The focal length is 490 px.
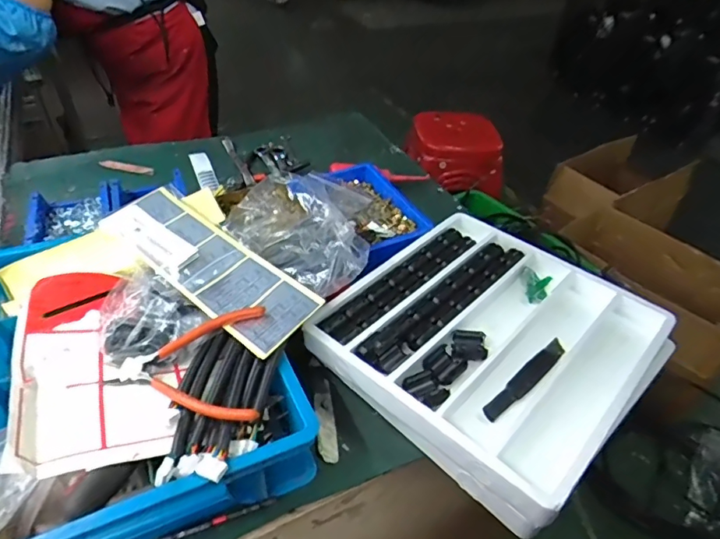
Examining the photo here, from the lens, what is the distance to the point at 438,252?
629 mm

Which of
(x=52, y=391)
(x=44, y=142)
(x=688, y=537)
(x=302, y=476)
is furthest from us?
(x=44, y=142)

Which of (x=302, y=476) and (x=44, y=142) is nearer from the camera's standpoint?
(x=302, y=476)

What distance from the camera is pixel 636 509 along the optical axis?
126.4 cm

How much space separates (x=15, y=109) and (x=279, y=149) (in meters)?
0.69

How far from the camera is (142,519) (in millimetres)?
378

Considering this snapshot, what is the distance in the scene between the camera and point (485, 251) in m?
0.62

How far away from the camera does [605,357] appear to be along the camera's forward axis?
0.60 metres

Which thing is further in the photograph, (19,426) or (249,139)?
(249,139)

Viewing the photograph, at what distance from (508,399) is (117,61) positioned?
1.27 metres

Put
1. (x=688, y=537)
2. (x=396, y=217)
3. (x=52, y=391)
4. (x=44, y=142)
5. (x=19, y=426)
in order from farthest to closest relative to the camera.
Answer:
(x=44, y=142) → (x=688, y=537) → (x=396, y=217) → (x=52, y=391) → (x=19, y=426)

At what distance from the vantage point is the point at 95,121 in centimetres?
201.6

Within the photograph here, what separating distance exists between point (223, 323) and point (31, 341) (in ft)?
0.57

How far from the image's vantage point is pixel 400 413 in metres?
0.46

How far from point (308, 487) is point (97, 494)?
17.7 cm

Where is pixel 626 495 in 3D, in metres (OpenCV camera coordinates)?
(0.695, 0.591, 1.284)

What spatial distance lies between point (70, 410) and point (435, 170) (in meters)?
1.39

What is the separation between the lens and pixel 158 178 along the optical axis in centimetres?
83.2

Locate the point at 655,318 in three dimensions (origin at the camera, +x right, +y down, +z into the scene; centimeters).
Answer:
(33.8, 5.7, 56.2)

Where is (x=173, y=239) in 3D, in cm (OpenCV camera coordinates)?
(-20.3, -3.3, 53.5)

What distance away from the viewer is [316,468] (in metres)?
0.47

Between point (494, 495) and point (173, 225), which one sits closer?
point (494, 495)

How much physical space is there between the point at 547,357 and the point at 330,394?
0.24 metres
